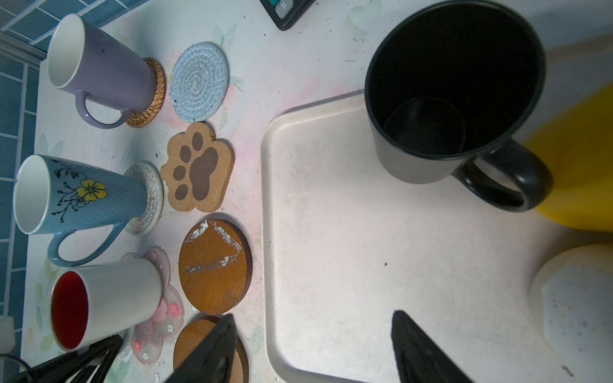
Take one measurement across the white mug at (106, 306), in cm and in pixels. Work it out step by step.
Real span ~ 7.9 cm
Edge pixels: (93, 265), (115, 332)
Span in the image = sqrt((115 - 93)**2 + (332 - 265)**2) = 71 px
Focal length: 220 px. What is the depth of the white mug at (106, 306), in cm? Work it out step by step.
Distance = focal length * real span / span in the image = 220 * 7.9 / 71 = 24.5 cm
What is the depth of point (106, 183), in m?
0.276
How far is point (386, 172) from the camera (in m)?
0.212
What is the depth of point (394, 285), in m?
0.203
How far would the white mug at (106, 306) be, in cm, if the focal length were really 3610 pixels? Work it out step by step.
Distance = focal length * real span / span in the image = 3610 * 7.9 / 71 = 401.7 cm
